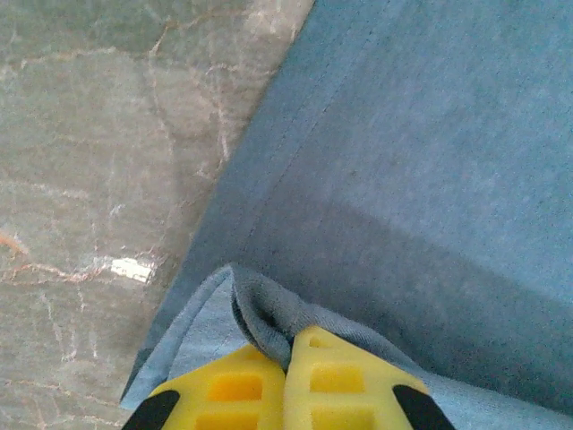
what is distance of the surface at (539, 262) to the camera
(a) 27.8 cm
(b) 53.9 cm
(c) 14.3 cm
c
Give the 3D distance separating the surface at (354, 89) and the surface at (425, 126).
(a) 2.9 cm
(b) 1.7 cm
a
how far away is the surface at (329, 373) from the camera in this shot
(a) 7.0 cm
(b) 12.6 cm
a
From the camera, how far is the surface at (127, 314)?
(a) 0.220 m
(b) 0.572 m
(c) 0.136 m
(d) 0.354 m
c
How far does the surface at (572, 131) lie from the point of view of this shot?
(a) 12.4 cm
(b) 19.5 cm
a
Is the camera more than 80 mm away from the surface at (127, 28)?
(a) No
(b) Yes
b
